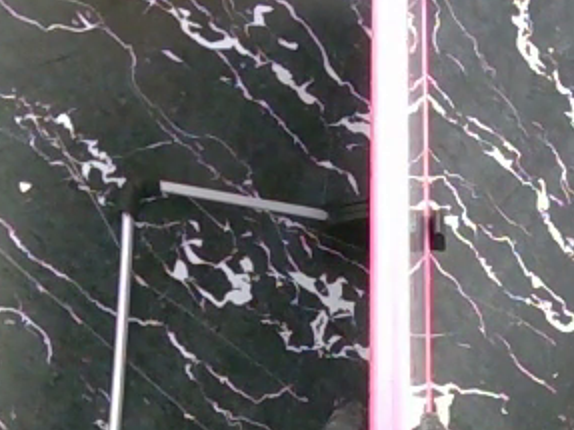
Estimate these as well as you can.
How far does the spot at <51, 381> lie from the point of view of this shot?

35.7 centimeters

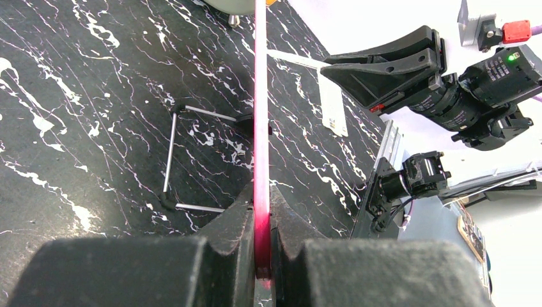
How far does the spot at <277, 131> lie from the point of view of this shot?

52.0 centimeters

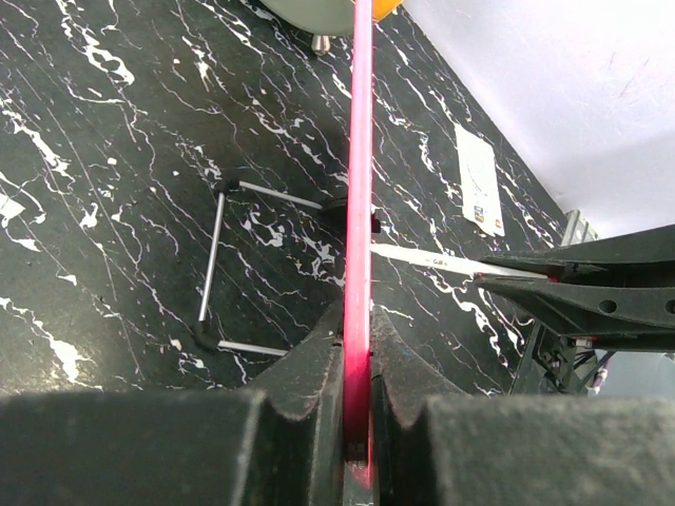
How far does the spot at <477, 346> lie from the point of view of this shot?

52.8 centimeters

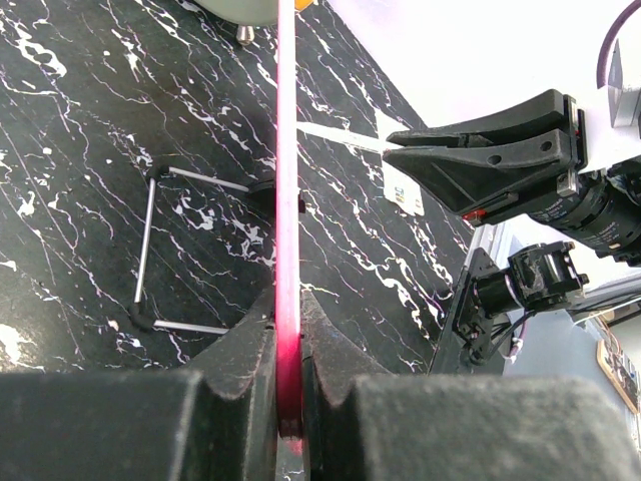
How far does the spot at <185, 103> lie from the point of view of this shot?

45.5 centimeters

